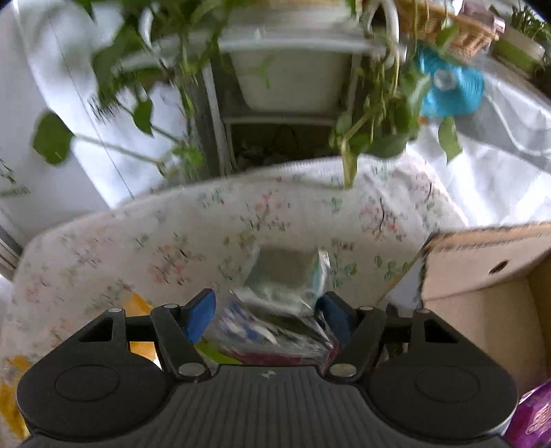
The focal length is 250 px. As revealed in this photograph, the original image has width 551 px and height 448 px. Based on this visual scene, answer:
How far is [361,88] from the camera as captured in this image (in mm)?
322

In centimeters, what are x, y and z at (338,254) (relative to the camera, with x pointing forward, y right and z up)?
(20.7, 5.9, -1.6)

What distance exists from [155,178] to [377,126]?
0.29 meters

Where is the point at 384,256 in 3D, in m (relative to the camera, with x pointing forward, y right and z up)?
(0.201, 0.099, -0.018)

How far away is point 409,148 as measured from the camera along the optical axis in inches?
10.98

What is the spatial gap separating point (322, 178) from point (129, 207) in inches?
8.61

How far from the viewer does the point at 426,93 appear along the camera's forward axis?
6.20 inches

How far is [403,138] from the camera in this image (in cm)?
21.1

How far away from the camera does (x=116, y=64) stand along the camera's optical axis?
129mm

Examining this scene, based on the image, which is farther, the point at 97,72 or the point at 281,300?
the point at 97,72

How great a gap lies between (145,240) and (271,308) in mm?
170

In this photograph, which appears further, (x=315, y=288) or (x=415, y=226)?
(x=415, y=226)

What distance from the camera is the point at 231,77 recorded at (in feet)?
1.32

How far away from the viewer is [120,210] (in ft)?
0.86

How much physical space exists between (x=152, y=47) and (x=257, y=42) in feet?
0.30

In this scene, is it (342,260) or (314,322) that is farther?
(342,260)

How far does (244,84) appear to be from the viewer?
15.97 inches
